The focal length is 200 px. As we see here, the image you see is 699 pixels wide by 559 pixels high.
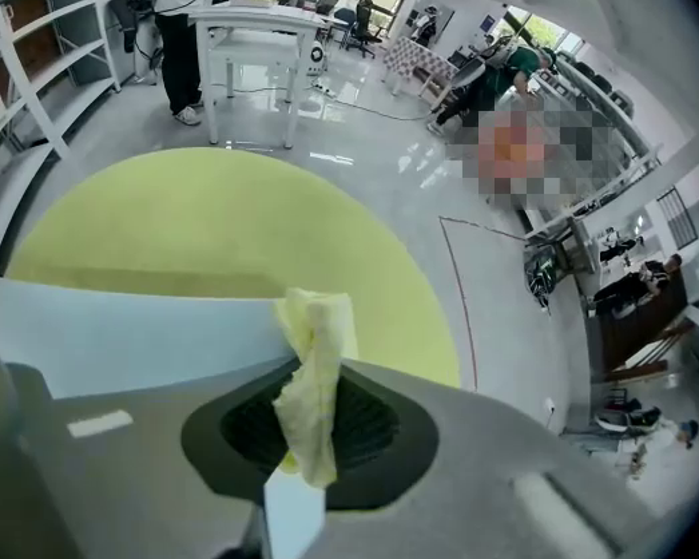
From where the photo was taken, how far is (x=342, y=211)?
230 millimetres

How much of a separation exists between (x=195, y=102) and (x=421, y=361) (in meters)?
2.01

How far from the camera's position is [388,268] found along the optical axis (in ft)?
0.76

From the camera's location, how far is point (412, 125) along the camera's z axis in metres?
1.93

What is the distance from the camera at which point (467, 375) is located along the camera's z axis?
3.864 feet

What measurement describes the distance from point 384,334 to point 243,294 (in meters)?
0.14

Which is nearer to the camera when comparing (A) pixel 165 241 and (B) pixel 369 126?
(A) pixel 165 241

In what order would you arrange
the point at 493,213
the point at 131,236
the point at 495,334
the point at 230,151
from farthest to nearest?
1. the point at 493,213
2. the point at 495,334
3. the point at 230,151
4. the point at 131,236

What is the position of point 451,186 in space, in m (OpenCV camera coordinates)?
(0.978, -0.842, 1.722)

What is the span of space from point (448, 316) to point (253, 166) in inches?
52.11

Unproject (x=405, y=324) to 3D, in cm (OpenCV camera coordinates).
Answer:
(6.2, 4.9, 22.1)

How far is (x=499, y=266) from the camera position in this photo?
1625mm

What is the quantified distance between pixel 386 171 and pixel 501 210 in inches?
62.08

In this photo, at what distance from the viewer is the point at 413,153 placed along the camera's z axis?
1682 mm

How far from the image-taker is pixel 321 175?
3.870ft

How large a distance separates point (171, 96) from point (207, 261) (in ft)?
5.46

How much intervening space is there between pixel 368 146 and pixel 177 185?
65.67 inches

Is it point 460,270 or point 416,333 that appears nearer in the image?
point 416,333

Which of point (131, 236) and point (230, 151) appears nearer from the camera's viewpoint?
point (131, 236)

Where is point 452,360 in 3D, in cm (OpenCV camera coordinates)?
(12.8, 10.0, 23.6)

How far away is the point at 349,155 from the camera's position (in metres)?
1.34

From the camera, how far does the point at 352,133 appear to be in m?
1.45

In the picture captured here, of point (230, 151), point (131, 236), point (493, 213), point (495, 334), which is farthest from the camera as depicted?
point (493, 213)
